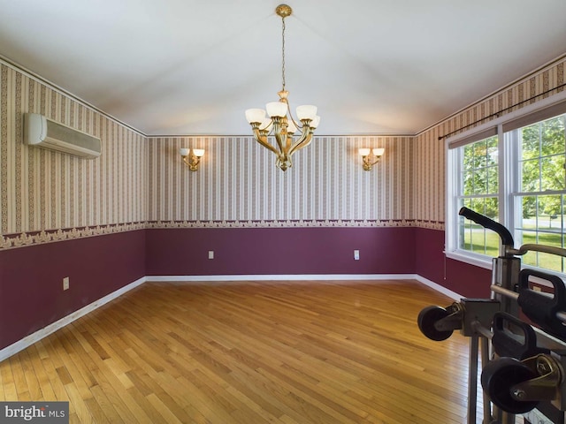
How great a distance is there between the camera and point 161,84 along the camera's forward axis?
3.09 meters

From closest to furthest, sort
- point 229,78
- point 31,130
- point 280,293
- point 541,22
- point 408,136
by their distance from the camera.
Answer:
point 541,22, point 31,130, point 229,78, point 280,293, point 408,136

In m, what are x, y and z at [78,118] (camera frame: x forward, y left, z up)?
(3.09, 2.31, 1.05)

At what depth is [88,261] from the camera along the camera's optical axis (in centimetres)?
326

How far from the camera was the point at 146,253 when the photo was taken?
4566 millimetres

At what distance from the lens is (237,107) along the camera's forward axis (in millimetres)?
3908

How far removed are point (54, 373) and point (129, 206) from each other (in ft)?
8.41

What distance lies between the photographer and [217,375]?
1.97 metres

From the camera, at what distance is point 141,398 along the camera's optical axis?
173cm

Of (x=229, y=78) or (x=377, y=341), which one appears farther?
(x=229, y=78)

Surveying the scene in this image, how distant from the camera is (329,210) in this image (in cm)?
465

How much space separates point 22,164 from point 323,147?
3765 mm

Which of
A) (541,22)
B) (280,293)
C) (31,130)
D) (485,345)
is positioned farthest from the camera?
(280,293)

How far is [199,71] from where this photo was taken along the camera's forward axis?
2.96 metres

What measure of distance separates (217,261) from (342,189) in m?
2.44

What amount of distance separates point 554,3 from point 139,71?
3.40 meters

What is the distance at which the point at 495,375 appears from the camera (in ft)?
2.50

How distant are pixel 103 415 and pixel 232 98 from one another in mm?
3405

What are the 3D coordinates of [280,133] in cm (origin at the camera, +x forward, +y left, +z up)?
(239, 2, 68)

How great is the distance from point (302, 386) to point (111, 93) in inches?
137

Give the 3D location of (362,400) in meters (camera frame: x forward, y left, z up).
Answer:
(1.71, -0.49, -1.18)

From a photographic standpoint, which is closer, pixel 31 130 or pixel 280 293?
pixel 31 130

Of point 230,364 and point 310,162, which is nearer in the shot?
point 230,364
